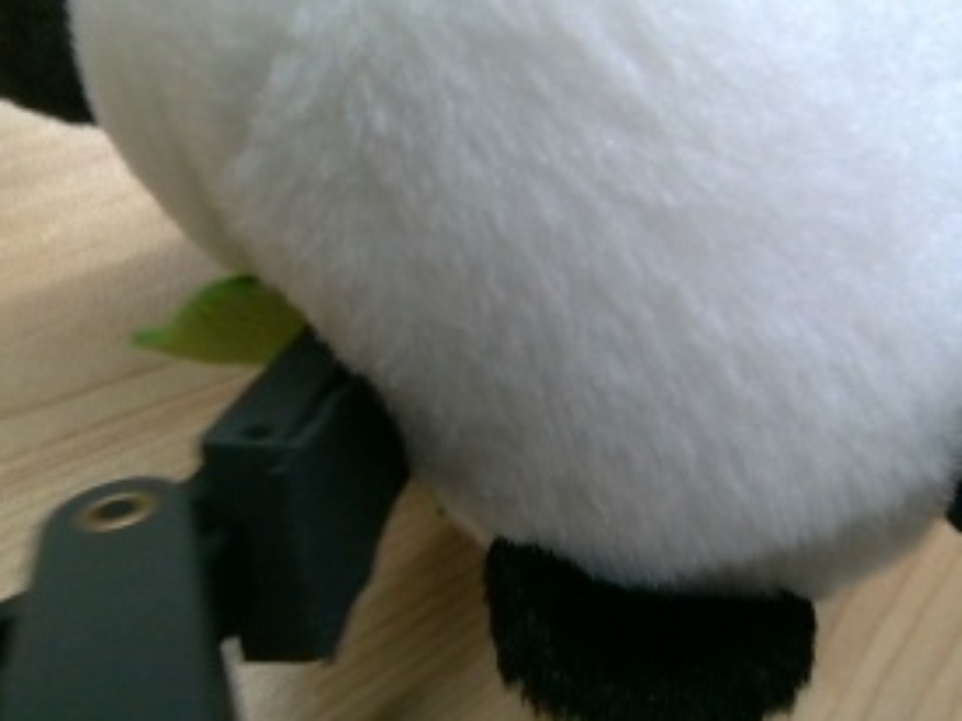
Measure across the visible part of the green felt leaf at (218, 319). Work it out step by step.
True span: about 1.4 cm
Opposite edges: (218, 281), (218, 362)
Span in the image = 362 - 281 = 81 px
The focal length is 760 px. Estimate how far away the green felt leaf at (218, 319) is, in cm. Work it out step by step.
Distance = focal length * true span / span in the image = 760 * 1.4 / 81 = 13.1 cm
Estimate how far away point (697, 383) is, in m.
0.07
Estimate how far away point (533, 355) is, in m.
0.07
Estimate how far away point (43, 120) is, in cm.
15.4
